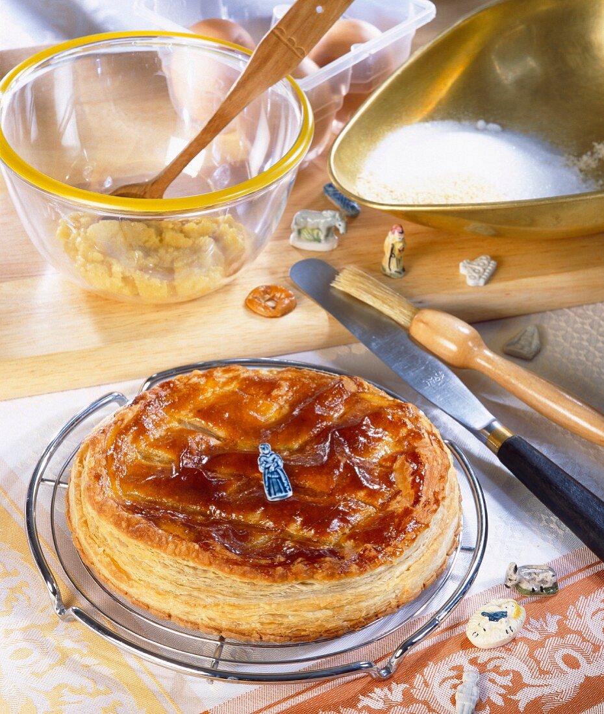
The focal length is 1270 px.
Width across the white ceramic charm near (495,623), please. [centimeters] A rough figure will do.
2 cm wide.
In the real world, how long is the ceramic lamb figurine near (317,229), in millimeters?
That's around 37 mm.
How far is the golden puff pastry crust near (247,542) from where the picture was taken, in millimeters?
I'd say 586 mm.
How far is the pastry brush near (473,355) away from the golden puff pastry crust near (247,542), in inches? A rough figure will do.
roughly 8 in
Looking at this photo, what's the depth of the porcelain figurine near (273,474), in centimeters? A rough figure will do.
The depth is 61 cm.
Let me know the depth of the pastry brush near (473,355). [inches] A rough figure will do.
It's 29 in away.
